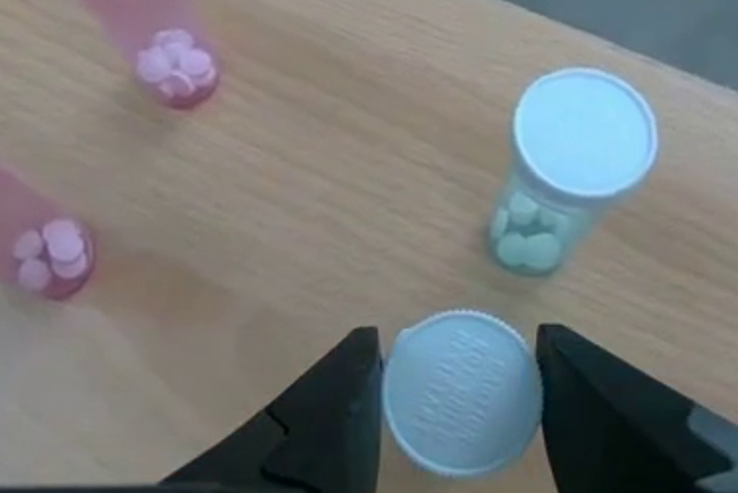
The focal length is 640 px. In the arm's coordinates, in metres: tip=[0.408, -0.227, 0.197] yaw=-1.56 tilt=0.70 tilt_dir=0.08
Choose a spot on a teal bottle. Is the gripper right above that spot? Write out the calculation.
Teal bottle: pixel (564, 167)
Where the gripper would land: (469, 351)
Error right in the picture ≈ 0.017 m
Error up in the picture ≈ 0.031 m
Picture right, in the arm's axes = (cos(yaw), sin(yaw)) = (cos(-1.56), sin(-1.56)) = (0.011, -1.000)
Picture up, in the arm's axes = (-sin(yaw), cos(yaw)) = (1.000, 0.011)
Move = error right × picture right + error up × picture up = 0.017 × (0.011, -1.000) + 0.031 × (1.000, 0.011) = (0.031, -0.017) m
Goal = tip + move = (0.408, -0.227) + (0.031, -0.017) = (0.439, -0.244) m
Length of the move = √(0.031² + (-0.017)²) = 0.035 m
Lined up (within 0.02 m)? 0.035 ≥ 0.02, so no
